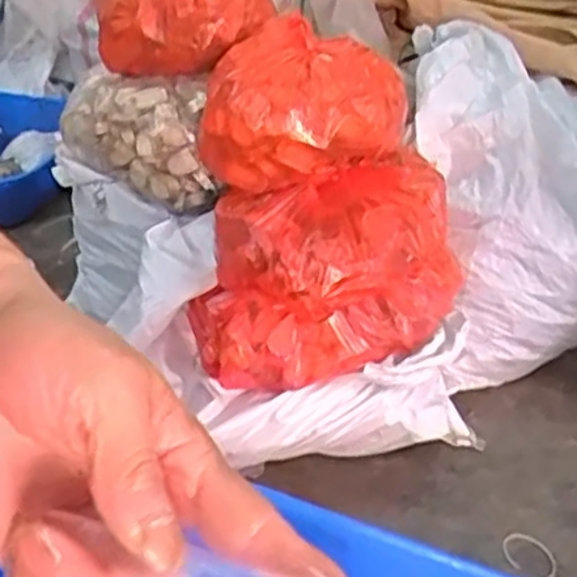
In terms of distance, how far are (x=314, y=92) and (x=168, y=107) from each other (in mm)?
296

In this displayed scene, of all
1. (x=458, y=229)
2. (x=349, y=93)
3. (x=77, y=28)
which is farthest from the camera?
(x=77, y=28)

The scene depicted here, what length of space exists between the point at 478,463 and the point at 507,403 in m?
0.17

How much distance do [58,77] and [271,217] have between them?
1.39 meters

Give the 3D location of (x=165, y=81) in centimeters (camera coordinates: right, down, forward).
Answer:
(-20.6, -34.7, 130.8)

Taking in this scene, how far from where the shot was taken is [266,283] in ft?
3.79

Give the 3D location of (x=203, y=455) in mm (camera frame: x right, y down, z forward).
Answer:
(-25, 49, 231)

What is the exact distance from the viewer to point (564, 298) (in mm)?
1317

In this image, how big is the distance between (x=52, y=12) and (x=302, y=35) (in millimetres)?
1340

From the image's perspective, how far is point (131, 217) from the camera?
136.9cm

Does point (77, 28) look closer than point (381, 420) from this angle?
No

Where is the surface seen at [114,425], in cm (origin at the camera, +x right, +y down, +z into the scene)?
(-4.7, 3.7, 21.2)

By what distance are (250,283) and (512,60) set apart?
69.1cm

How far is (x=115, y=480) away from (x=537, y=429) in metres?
1.22

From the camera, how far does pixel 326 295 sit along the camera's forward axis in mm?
1113

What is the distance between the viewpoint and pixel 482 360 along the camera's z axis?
1.35 metres

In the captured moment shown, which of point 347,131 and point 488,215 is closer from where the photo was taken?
point 347,131

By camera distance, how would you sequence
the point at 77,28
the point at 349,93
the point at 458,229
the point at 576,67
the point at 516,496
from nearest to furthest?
the point at 349,93, the point at 516,496, the point at 458,229, the point at 576,67, the point at 77,28

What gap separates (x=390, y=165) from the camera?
1.21 meters

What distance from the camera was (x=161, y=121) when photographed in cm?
127.6

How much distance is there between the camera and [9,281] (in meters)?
0.26

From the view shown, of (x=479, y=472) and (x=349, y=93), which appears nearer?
(x=349, y=93)

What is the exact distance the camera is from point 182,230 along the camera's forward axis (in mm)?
1220
